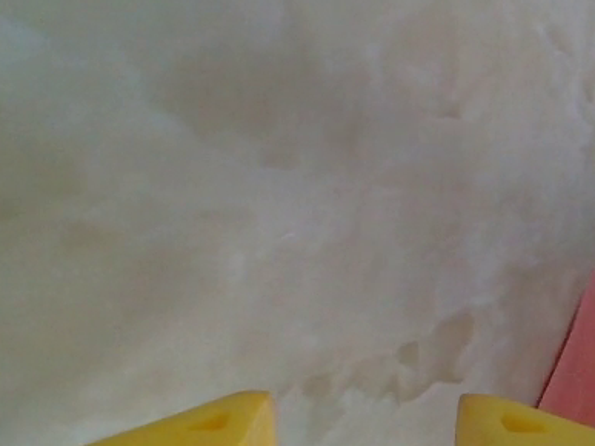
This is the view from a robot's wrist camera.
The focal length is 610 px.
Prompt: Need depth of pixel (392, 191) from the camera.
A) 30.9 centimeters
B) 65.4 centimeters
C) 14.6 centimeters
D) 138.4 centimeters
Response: C

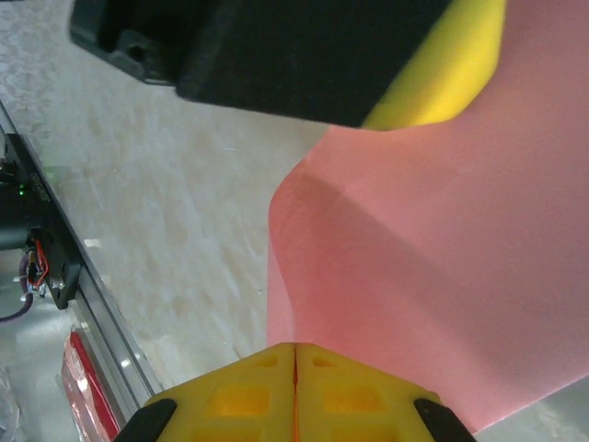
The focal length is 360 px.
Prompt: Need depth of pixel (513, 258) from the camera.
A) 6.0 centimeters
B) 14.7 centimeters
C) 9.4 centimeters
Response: C

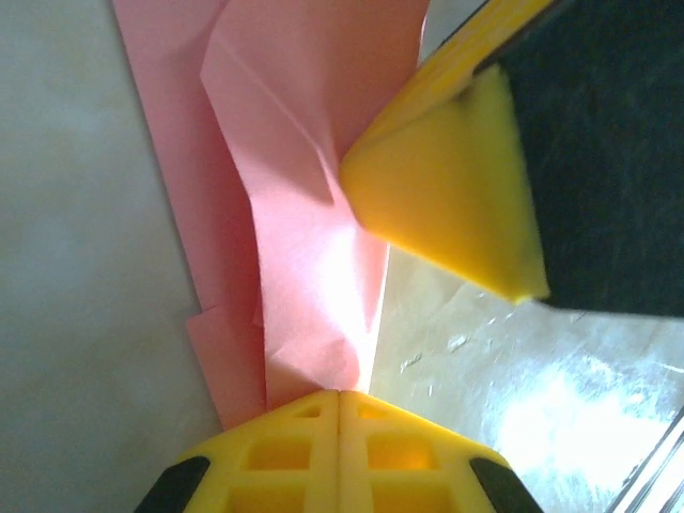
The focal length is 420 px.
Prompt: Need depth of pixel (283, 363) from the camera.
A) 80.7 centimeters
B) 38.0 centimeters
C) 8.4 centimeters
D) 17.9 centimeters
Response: C

